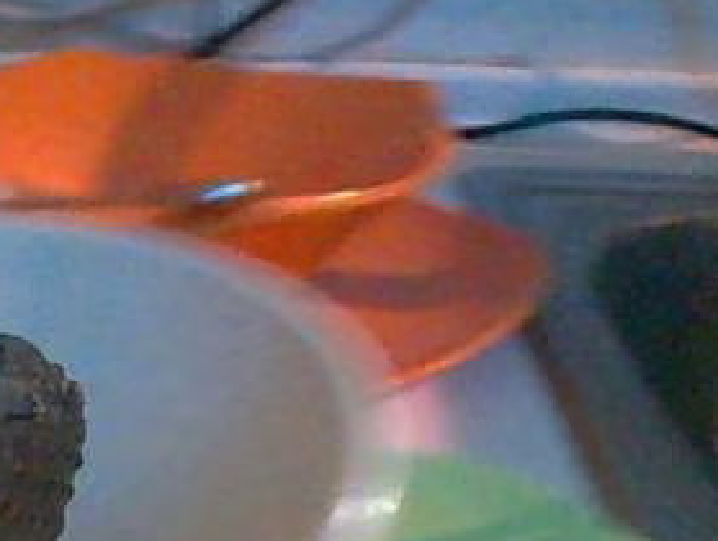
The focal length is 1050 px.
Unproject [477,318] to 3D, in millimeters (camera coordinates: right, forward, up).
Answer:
(35, 315, -15)

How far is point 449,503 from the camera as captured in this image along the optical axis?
21.6cm

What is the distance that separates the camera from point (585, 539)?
204mm

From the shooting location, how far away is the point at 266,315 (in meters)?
0.18

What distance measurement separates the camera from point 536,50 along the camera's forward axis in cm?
52.1

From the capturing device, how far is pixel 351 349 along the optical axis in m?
0.17

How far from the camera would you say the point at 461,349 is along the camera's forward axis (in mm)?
298

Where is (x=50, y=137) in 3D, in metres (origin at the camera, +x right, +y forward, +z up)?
(-0.108, 0.360, 0.046)

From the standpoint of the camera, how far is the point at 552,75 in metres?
0.52

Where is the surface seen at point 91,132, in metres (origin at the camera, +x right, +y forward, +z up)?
(-0.097, 0.372, 0.049)

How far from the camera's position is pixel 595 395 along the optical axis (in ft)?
0.95

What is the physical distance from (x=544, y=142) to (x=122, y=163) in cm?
21.7

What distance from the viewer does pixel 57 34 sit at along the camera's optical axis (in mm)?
489
